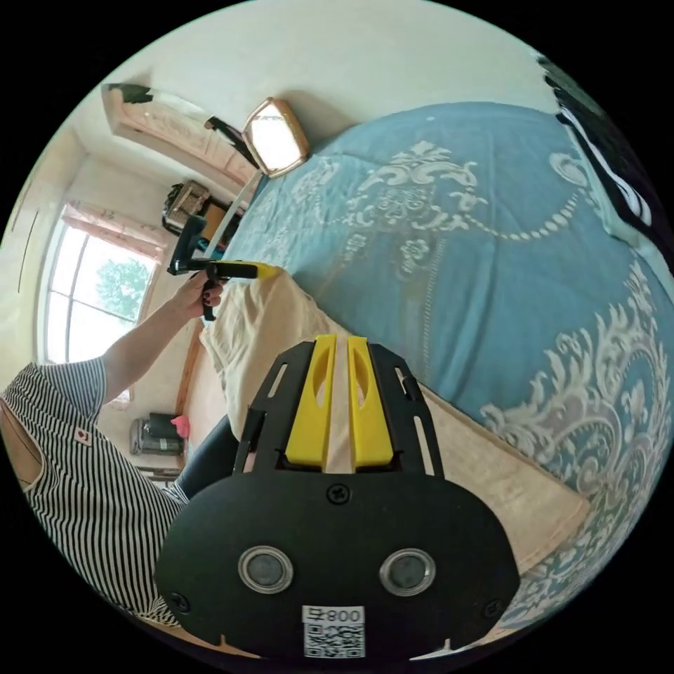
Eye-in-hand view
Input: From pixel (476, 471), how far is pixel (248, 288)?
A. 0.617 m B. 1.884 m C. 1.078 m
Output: A. 0.617 m
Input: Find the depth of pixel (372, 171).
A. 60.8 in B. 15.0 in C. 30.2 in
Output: B. 15.0 in
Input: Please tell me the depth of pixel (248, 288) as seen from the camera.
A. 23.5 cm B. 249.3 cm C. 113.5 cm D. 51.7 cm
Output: D. 51.7 cm
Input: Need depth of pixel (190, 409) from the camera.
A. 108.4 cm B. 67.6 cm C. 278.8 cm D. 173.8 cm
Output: C. 278.8 cm
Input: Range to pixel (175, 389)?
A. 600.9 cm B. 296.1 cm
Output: B. 296.1 cm
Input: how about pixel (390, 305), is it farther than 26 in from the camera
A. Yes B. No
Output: B. No
